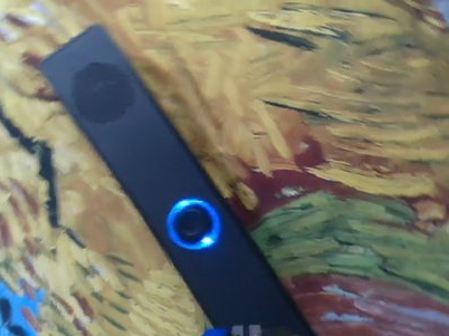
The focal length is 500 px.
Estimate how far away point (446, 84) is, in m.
0.426
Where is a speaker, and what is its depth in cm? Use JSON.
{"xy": [216, 257], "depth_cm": 35.7}
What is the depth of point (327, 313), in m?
0.412
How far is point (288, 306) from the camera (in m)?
0.357
